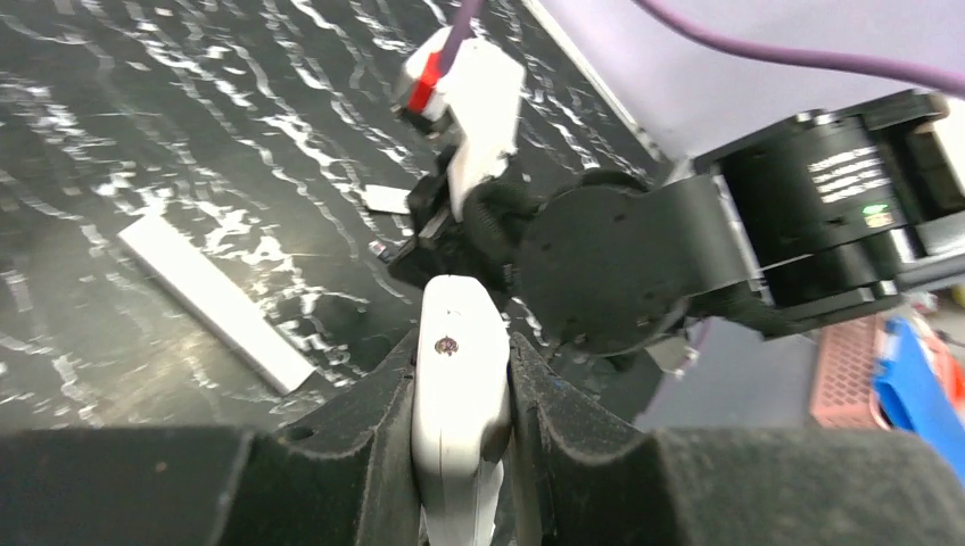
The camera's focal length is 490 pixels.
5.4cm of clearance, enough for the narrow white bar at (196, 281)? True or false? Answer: true
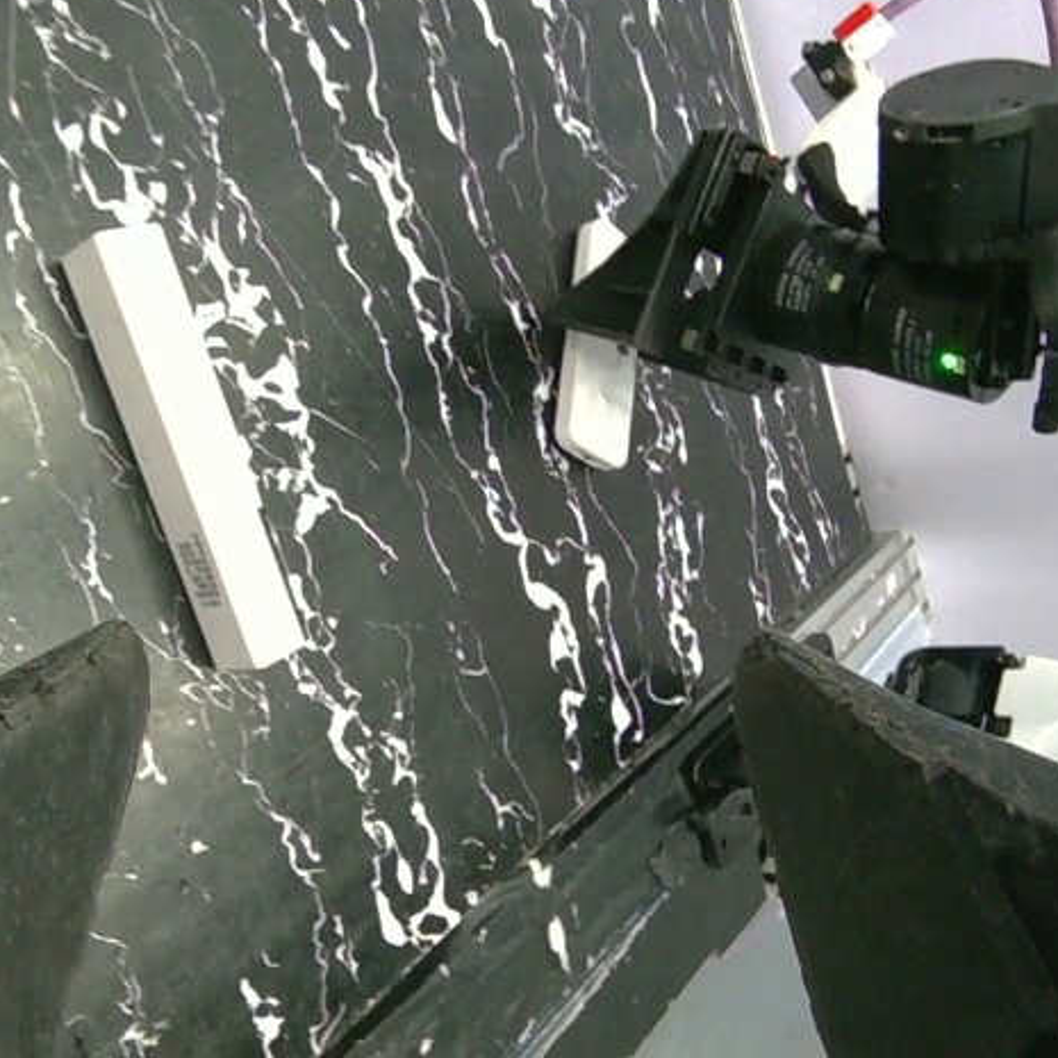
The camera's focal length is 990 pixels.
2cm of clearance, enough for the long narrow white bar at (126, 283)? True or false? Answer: false
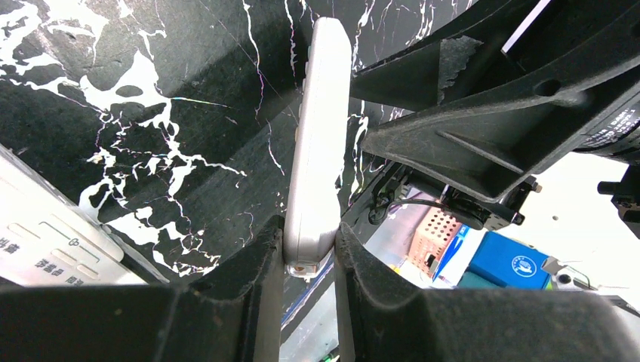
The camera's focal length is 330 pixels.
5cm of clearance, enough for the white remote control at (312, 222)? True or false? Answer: true
